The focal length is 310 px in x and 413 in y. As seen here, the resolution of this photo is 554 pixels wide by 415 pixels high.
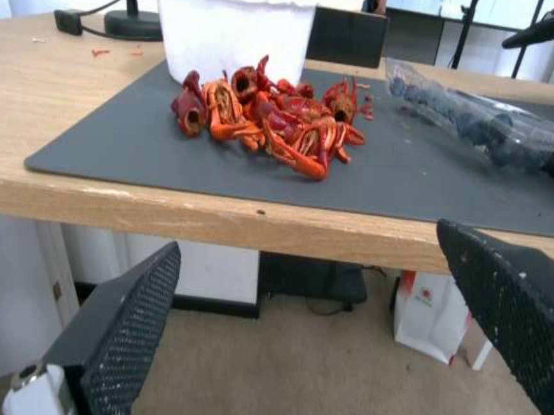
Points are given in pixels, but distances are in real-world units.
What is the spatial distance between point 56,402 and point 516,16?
3.074m

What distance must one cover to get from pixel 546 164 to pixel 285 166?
26.5 centimetres

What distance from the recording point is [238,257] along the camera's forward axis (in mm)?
1103

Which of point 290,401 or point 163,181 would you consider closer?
point 163,181

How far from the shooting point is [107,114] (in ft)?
1.027

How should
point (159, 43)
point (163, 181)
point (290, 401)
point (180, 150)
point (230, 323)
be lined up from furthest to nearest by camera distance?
point (230, 323) > point (290, 401) > point (159, 43) > point (180, 150) > point (163, 181)

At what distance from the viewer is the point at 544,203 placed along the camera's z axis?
27.5cm

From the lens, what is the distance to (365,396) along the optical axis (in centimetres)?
100.8

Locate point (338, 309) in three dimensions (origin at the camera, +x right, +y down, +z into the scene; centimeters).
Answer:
(25.1, 31.5, 126.3)

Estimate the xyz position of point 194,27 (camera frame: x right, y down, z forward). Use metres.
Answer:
(-0.095, -0.157, 0.359)

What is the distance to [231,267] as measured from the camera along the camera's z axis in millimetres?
1124

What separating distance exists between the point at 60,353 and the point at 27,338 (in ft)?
3.934

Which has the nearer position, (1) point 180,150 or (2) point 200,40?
(1) point 180,150

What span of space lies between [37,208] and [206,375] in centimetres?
89.3

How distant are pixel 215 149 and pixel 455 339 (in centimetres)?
112.8

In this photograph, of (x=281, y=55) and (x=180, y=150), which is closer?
(x=180, y=150)

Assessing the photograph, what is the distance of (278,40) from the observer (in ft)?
1.215

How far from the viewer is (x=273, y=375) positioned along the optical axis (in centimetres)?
102.8

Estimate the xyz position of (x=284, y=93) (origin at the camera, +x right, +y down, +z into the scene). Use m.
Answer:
(0.009, -0.100, 0.363)

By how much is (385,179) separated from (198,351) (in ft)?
3.139

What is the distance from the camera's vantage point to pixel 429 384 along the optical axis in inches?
41.67

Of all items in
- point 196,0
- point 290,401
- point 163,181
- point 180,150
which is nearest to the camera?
point 163,181

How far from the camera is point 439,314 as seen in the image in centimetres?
107.5
